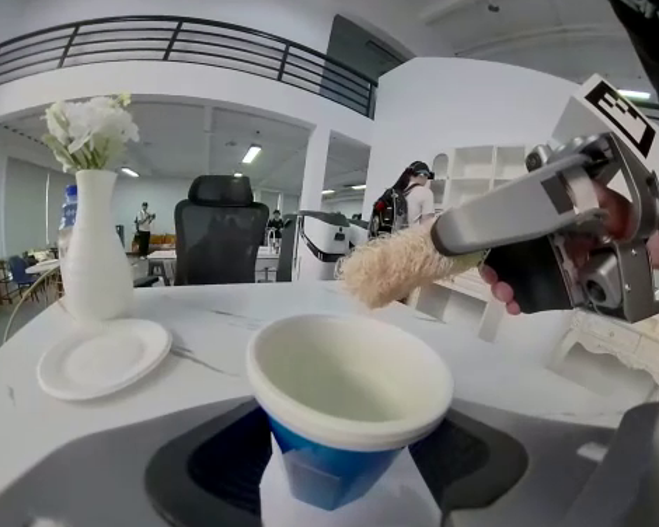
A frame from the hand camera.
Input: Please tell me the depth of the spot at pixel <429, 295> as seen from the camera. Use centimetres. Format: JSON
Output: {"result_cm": 188.2}
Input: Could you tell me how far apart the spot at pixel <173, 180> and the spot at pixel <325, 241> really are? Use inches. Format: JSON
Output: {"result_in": 210.4}
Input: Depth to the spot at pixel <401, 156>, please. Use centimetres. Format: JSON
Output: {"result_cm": 259.2}
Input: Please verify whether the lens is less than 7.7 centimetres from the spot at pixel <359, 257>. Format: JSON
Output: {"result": false}
